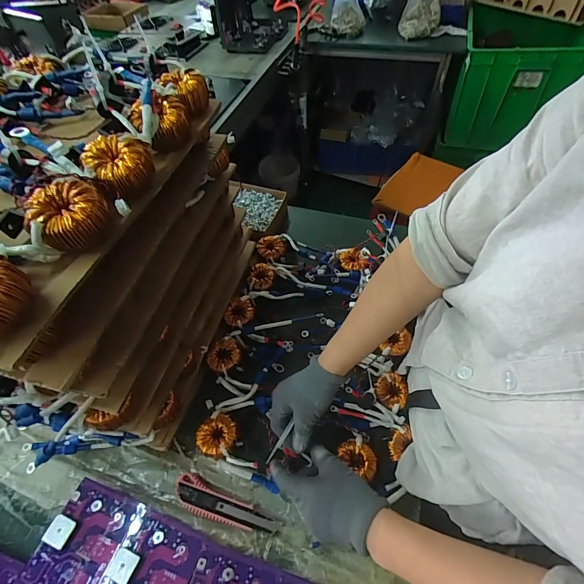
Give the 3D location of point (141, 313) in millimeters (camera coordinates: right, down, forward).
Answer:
(-170, 24, 381)

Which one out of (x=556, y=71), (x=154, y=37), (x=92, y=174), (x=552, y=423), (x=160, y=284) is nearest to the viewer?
(x=552, y=423)

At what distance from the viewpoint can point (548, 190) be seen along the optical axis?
0.23m

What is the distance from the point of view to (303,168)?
1.88 meters

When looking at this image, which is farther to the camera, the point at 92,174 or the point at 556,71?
the point at 556,71

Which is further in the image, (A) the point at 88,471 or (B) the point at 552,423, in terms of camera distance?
(A) the point at 88,471

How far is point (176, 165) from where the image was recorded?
1.255 feet

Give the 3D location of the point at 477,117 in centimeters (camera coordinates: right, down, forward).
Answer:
(81.1, -76.1, 146.7)

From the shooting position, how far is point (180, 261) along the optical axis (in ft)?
1.39

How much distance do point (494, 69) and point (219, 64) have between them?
1060 mm

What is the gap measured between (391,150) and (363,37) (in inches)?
21.04

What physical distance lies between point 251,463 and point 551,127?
1.658 ft

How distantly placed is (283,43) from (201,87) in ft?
3.98

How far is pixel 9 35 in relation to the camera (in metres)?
1.20

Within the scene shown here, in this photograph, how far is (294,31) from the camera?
1.46 meters

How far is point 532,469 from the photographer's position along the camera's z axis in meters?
0.22

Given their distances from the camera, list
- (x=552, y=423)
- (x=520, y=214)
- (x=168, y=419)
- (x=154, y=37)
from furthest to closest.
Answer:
(x=154, y=37)
(x=168, y=419)
(x=520, y=214)
(x=552, y=423)

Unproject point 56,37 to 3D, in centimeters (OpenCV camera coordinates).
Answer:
(-82.7, -89.2, 117.8)

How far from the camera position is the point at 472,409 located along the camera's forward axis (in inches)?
10.92

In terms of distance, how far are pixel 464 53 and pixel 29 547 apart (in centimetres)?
194.9

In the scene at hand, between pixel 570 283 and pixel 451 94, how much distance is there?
5.675 feet

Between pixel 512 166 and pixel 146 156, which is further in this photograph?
pixel 146 156

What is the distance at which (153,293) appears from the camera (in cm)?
39.2
